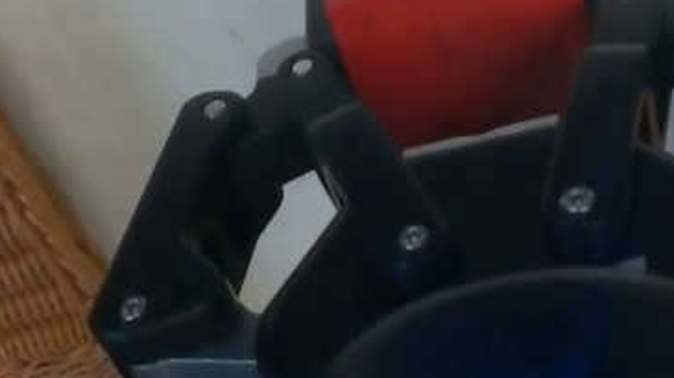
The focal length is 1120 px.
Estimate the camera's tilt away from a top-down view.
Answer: 39 degrees.
